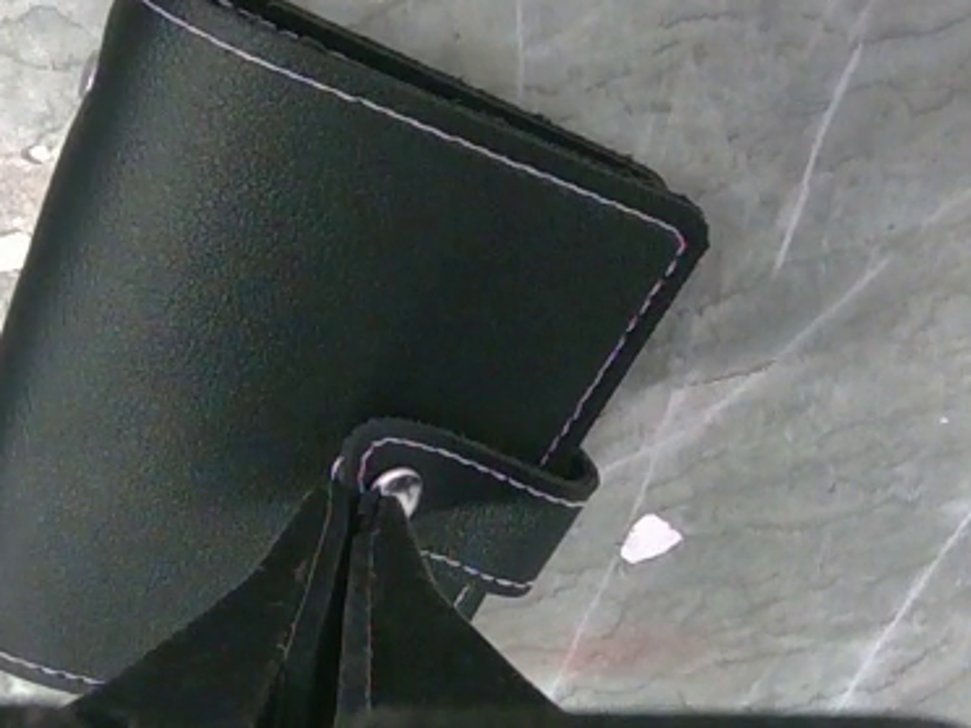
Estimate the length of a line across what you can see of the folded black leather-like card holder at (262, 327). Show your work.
Real span ≈ 8.0 cm
Opposite edges: (19, 279), (568, 528)
Span in pixels = √((568 − 19)² + (528 − 279)²) = 603 px
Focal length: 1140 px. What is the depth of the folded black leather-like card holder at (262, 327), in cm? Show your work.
Distance = focal length × real span ÷ span in pixels = 1140 × 8.0 ÷ 603 = 15.1 cm
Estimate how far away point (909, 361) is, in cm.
16.6
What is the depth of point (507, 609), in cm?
19.0
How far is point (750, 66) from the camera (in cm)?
14.3
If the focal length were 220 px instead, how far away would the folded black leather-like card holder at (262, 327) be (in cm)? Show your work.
Distance = focal length × real span ÷ span in pixels = 220 × 8.0 ÷ 603 = 2.9 cm
